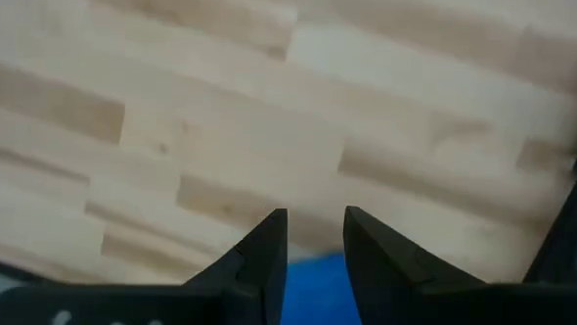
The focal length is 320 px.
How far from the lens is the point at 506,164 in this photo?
1.030 feet

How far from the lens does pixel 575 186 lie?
30.5cm

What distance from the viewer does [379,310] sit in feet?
0.25

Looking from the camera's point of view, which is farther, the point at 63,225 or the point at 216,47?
the point at 63,225

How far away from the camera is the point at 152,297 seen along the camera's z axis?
0.03m

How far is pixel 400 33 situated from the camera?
29.0cm

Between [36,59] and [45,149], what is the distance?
0.306 ft

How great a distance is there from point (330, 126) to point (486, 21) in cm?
16.7

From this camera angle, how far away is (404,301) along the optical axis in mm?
63

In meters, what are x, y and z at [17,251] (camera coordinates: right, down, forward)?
(-0.326, 0.106, 0.370)

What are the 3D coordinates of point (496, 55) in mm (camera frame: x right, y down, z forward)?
(190, -98, 290)

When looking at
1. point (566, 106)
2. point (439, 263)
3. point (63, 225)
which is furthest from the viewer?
point (63, 225)

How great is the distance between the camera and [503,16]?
282 millimetres

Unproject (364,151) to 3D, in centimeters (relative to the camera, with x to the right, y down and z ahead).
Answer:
(7.7, -1.1, 32.0)

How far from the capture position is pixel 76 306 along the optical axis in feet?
0.11

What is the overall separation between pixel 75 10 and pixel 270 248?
0.35 meters

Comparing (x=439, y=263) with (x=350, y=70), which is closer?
(x=439, y=263)

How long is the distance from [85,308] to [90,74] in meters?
0.35

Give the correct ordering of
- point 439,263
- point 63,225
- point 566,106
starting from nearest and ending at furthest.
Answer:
point 439,263, point 566,106, point 63,225

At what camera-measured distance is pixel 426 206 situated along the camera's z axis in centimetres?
33.0

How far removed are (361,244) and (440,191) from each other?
0.903 ft

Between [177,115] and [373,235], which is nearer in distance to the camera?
[373,235]

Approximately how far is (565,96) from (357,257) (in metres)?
0.33
